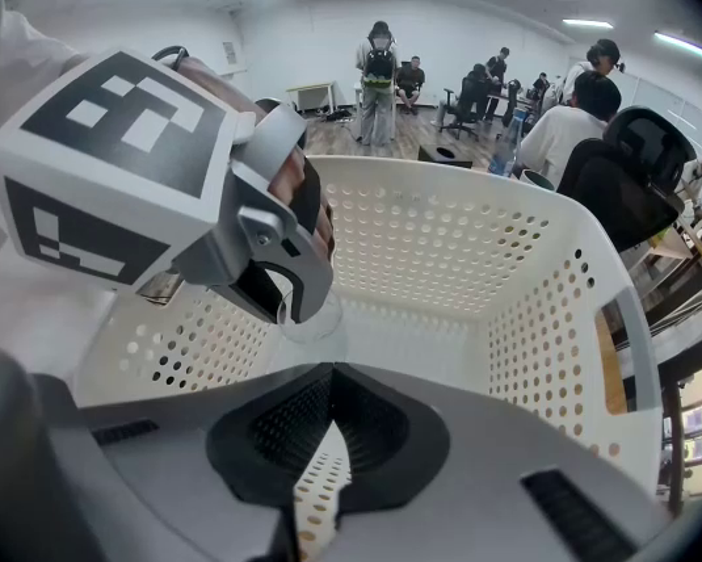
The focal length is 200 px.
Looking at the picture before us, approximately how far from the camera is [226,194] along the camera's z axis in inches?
2.92

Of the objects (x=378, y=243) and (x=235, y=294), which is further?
(x=378, y=243)

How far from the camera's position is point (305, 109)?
12.600 feet

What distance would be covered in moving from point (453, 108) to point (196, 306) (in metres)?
4.383

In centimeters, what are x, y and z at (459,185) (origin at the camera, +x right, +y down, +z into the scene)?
(9.3, -7.8, 14.7)

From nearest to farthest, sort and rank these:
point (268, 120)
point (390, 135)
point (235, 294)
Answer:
point (268, 120) → point (235, 294) → point (390, 135)

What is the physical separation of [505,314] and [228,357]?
1.162ft

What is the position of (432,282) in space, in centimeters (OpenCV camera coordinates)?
(10.7, 0.3, 25.5)

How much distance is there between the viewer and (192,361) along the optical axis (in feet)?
0.515

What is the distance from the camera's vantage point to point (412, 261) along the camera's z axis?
0.233m

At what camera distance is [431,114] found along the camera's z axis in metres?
3.442

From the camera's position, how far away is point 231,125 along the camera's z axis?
69 mm

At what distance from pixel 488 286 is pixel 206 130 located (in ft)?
0.991

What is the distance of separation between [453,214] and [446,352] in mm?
197

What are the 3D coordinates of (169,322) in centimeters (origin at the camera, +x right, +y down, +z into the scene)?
(-15.3, 3.8, 13.1)

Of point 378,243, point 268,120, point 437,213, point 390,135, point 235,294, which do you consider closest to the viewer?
point 268,120

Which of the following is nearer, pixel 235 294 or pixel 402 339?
pixel 235 294

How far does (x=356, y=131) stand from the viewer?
2899mm

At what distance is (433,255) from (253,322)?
0.801 feet

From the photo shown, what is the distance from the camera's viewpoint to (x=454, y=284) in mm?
246

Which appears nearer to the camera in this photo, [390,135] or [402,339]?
[402,339]

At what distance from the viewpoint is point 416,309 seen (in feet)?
1.026

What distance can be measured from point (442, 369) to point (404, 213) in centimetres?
21.6
